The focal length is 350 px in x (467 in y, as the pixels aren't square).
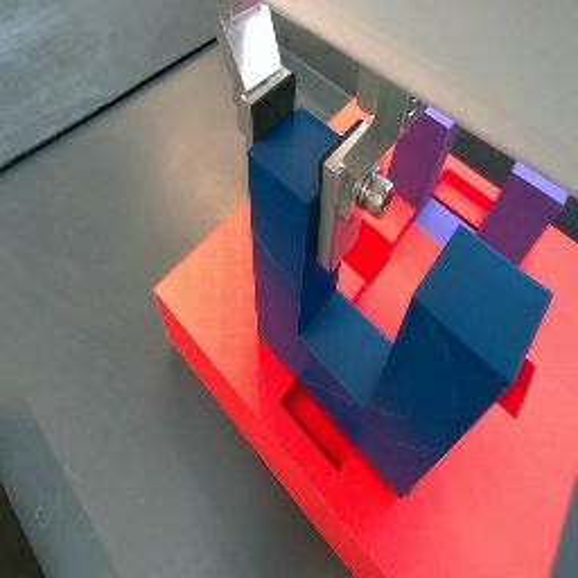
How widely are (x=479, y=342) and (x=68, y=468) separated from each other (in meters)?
0.24

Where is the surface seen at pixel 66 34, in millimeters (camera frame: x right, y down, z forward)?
(-216, -190, 348)

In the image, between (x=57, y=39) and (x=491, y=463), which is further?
(x=57, y=39)

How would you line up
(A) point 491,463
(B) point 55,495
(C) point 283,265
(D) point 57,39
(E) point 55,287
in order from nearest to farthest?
(C) point 283,265 < (A) point 491,463 < (B) point 55,495 < (E) point 55,287 < (D) point 57,39

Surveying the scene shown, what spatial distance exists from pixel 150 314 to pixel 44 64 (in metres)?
0.23

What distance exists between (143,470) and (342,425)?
0.426 ft

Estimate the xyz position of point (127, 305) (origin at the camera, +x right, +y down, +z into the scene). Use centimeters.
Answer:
(-12.0, 1.0, 27.2)

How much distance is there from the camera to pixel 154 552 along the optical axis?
203 mm

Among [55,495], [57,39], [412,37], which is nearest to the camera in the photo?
[412,37]

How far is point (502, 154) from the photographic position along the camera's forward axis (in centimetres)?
32.5

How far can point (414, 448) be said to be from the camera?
0.14m

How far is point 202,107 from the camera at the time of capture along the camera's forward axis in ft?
1.25

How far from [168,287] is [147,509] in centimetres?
10.2

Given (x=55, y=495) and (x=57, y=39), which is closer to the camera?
(x=55, y=495)

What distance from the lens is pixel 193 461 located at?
0.23m

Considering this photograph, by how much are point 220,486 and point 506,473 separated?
0.532 ft

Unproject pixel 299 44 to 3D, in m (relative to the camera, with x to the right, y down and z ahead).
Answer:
(0.020, -0.226, 0.431)

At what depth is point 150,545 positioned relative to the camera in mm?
205

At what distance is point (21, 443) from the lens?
22.5 cm

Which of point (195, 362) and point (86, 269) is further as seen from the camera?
point (86, 269)

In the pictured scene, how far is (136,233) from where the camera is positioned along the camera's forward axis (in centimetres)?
30.3

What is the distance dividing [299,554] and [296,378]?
0.272 feet

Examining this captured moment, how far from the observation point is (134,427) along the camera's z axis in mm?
233
